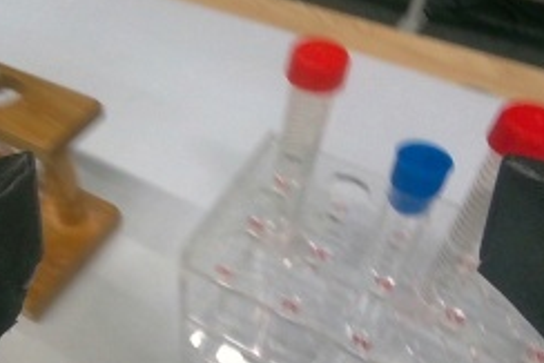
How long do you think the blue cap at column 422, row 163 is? 2.2cm
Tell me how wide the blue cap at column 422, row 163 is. 1.4cm
